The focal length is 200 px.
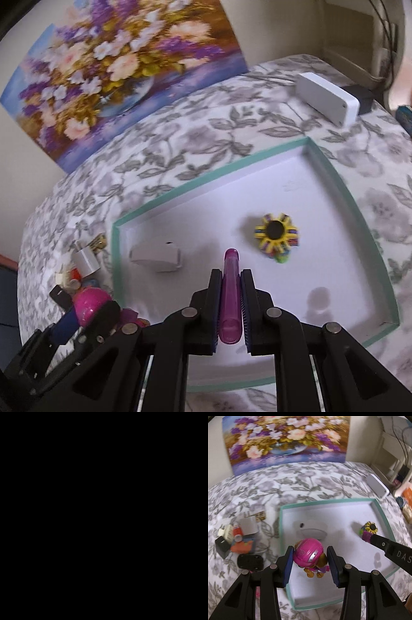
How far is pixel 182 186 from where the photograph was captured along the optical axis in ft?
0.79

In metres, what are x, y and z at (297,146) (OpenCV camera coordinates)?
(0.110, -0.075, 0.213)

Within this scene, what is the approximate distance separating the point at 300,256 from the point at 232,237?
0.254 feet

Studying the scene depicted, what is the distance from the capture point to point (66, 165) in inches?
19.07

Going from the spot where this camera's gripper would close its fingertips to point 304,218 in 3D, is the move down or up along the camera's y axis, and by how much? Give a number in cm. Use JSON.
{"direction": "up", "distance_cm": 3.5}

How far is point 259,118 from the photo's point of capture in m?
0.28

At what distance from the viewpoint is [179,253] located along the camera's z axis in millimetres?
215

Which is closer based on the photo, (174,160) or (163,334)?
(163,334)

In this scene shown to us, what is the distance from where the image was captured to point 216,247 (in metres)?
0.22

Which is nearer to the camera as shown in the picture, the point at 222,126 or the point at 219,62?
the point at 222,126

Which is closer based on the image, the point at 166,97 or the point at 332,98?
the point at 332,98

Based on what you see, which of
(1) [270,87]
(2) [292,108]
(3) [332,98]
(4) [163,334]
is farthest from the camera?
(1) [270,87]

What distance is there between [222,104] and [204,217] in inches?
9.10

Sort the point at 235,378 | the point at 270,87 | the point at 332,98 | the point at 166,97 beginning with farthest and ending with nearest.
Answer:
the point at 166,97
the point at 270,87
the point at 332,98
the point at 235,378

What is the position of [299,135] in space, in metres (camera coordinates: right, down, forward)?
(0.130, -0.105, 0.243)

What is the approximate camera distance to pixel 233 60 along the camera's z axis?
341mm

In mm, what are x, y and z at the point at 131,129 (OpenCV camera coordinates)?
(-186, -191, 433)

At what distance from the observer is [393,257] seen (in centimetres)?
13.0

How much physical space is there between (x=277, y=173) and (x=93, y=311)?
9.55 inches

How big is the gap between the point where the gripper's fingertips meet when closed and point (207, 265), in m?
0.09

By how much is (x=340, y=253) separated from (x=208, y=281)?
14.6cm

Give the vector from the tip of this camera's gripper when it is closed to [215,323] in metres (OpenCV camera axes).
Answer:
(-0.013, 0.002, -0.053)

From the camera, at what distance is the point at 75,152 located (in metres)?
0.46

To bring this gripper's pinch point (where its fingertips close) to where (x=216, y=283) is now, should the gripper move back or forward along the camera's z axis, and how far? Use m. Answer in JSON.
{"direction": "back", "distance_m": 0.022}

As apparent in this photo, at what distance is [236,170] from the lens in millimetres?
233

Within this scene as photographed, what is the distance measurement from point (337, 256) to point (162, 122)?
394 mm

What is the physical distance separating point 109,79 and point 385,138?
543 millimetres
